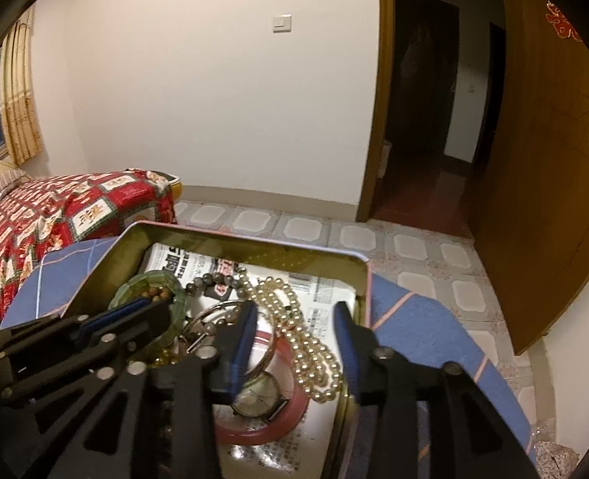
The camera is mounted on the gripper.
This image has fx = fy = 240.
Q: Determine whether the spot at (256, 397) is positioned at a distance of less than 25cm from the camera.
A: yes
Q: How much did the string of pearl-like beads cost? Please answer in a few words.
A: The photo cannot show that.
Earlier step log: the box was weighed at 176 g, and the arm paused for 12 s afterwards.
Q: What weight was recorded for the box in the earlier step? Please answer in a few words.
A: 176 g
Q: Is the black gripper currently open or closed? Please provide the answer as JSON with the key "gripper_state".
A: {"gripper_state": "open"}
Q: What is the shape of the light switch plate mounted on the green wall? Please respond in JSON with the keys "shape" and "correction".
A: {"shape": "rectangular", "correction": "The wall is white, not green."}
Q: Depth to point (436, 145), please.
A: 225.1cm
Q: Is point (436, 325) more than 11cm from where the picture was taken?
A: yes
